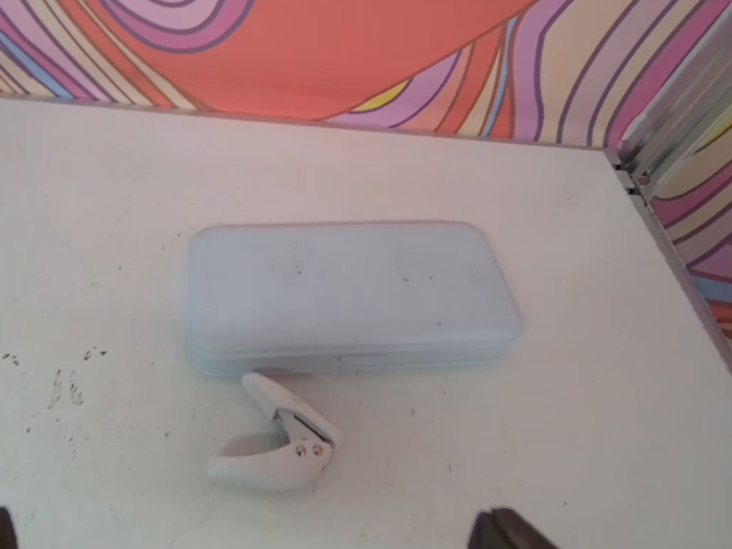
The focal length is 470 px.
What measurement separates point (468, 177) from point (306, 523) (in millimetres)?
291

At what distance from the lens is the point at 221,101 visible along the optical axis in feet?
1.396

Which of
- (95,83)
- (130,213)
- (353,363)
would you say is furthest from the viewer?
(95,83)

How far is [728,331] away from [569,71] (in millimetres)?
232

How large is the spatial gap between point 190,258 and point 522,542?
0.777ft

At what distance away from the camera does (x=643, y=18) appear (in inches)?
17.00

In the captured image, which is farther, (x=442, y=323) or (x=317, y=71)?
(x=317, y=71)

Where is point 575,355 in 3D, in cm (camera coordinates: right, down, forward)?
(13.0, 4.9, 35.1)

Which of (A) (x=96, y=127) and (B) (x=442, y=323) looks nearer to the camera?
(B) (x=442, y=323)

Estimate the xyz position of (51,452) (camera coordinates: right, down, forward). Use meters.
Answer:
(-0.164, 0.087, 0.218)

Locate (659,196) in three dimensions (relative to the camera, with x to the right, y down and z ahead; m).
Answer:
(0.258, -0.067, 0.510)

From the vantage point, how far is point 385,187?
15.74 inches

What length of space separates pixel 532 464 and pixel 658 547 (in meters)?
0.066

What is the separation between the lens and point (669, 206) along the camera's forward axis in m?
0.503

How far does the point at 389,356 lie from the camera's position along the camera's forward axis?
29.6 cm

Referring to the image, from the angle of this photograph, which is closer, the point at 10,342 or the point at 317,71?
the point at 10,342

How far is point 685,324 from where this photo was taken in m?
0.392

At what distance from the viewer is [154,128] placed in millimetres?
375

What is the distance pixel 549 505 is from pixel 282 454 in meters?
0.148

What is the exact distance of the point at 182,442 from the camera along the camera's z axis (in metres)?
0.242

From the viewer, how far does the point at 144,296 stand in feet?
0.931

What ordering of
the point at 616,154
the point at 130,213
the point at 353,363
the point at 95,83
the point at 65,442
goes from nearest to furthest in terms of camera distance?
the point at 65,442
the point at 353,363
the point at 130,213
the point at 95,83
the point at 616,154

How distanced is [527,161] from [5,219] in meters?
0.427
